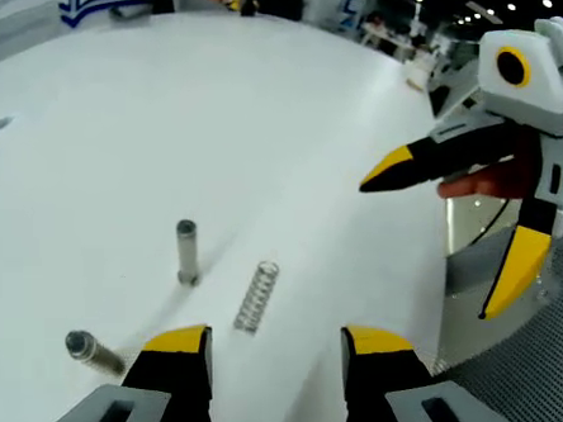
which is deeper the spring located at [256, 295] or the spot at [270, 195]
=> spot at [270, 195]
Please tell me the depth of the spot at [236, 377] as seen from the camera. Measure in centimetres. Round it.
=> 14
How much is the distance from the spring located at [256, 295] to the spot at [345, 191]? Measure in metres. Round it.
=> 0.16
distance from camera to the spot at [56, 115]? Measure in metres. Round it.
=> 0.26
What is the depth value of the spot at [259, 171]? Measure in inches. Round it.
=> 11
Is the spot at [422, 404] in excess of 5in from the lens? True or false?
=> false
